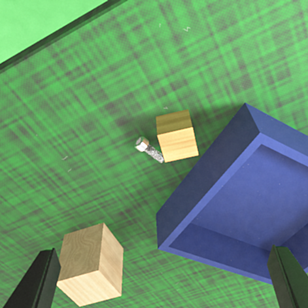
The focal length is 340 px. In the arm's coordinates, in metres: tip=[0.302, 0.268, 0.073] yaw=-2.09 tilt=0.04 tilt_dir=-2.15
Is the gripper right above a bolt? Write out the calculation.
Bolt: pixel (148, 149)
Spot straight below the gripper: (152, 84)
Error right in the picture: about -0.004 m
Error up in the picture: about -0.059 m
Picture right, in the arm's axes = (cos(yaw), sin(yaw)) = (cos(-2.09), sin(-2.09)) = (-0.496, -0.868)
Picture up, in the arm's axes = (-sin(yaw), cos(yaw)) = (0.868, -0.496)
Move = error right * picture right + error up * picture up = -0.004 * (-0.496, -0.868) + (-0.059) * (0.868, -0.496) = (-0.049, 0.033) m
Target = tip + move = (0.302, 0.268) + (-0.049, 0.033) = (0.253, 0.301) m
Length of the move = sqrt((-0.049)^2 + 0.033^2) = 0.059 m
Lined up (within 0.02 m)? 0.059 >= 0.02, so no
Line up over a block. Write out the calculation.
Block: pixel (176, 135)
Spot straight below the gripper: (152, 84)
Error right in the picture: about 0.018 m
Error up in the picture: about -0.031 m
Picture right, in the arm's axes = (cos(yaw), sin(yaw)) = (cos(-2.09), sin(-2.09)) = (-0.496, -0.868)
Picture up, in the arm's axes = (-sin(yaw), cos(yaw)) = (0.868, -0.496)
Move = error right * picture right + error up * picture up = 0.018 * (-0.496, -0.868) + (-0.031) * (0.868, -0.496) = (-0.036, 0.000) m
Target = tip + move = (0.302, 0.268) + (-0.036, 0.000) = (0.266, 0.268) m
Length of the move = sqrt((-0.036)^2 + 0.000^2) = 0.036 m
Lined up already (within 0.02 m)? 0.036 >= 0.02, so no
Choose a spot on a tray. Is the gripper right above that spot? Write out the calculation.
Tray: pixel (264, 199)
Spot straight below the gripper: (152, 84)
Error right in the picture: about 0.116 m
Error up in the picture: about -0.136 m
Picture right, in the arm's axes = (cos(yaw), sin(yaw)) = (cos(-2.09), sin(-2.09)) = (-0.496, -0.868)
Picture up, in the arm's axes = (-sin(yaw), cos(yaw)) = (0.868, -0.496)
Move = error right * picture right + error up * picture up = 0.116 * (-0.496, -0.868) + (-0.136) * (0.868, -0.496) = (-0.176, -0.033) m
Target = tip + move = (0.302, 0.268) + (-0.176, -0.033) = (0.126, 0.235) m
Length of the move = sqrt((-0.176)^2 + (-0.033)^2) = 0.179 m
Lined up (within 0.02 m)? 0.179 >= 0.02, so no
